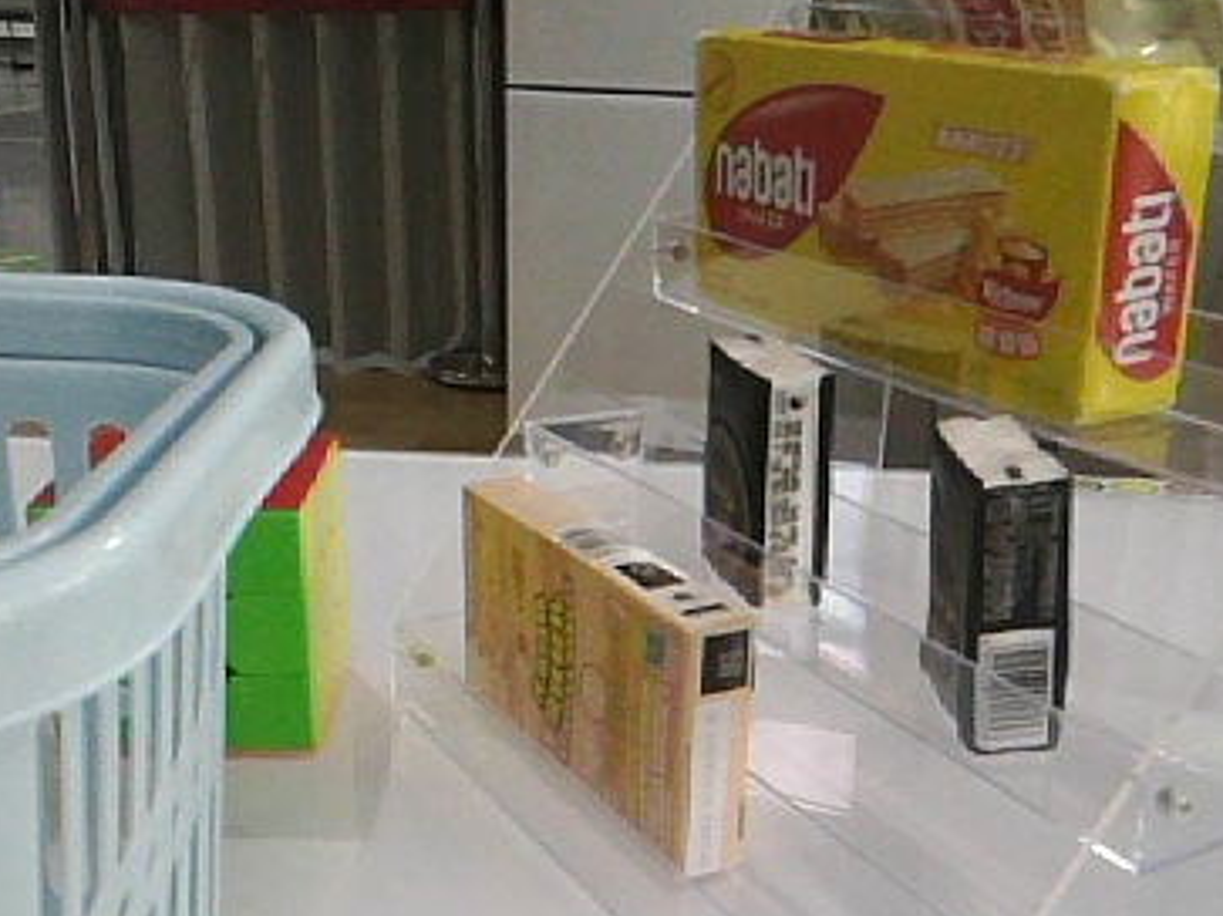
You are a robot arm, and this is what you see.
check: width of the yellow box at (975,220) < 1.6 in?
Nope.
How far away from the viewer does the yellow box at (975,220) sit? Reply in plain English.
The camera is separated from the yellow box at (975,220) by 18.4 in.
